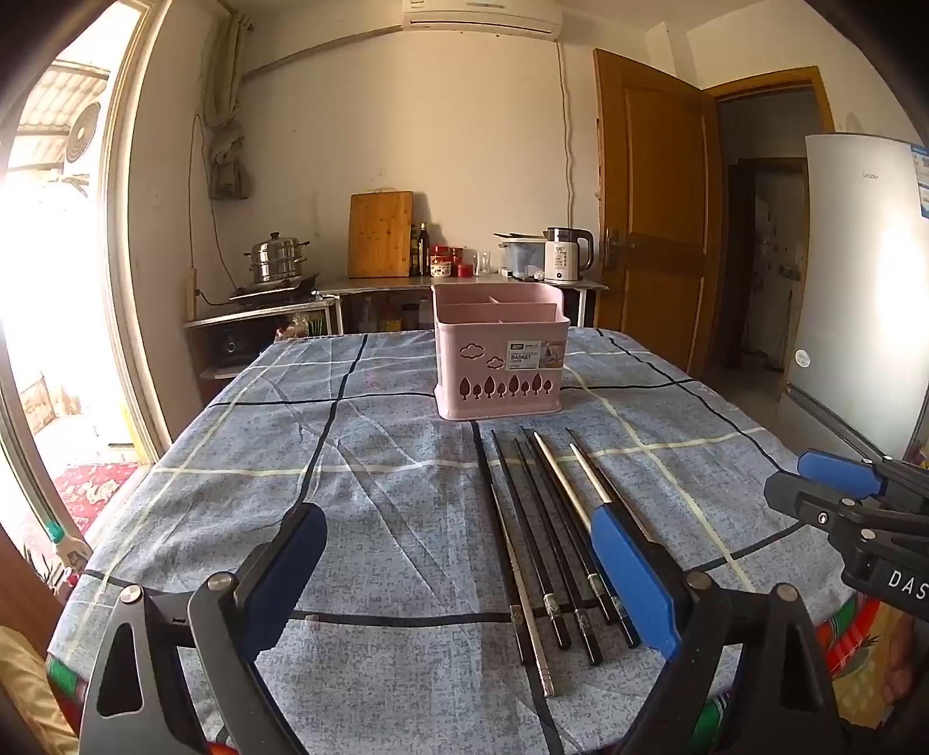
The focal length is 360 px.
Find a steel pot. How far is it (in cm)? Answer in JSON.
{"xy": [276, 258], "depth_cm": 129.3}
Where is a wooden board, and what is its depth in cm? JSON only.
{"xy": [378, 221], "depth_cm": 153.0}
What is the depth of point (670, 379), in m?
0.498
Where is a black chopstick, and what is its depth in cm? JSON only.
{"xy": [559, 628], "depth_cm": 17.3}
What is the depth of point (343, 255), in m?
1.626
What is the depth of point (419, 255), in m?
1.624
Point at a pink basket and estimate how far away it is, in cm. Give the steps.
Location: (501, 337)
Opposite edges: (436, 352), (564, 348)
Span in pixels = √((564 − 436)² + (352 − 348)²) = 128 px
Physical span ≈ 14.3 cm
Distance from the camera = focal length × physical span ÷ span in pixels = 360 × 14.3 ÷ 128 = 40.2 cm
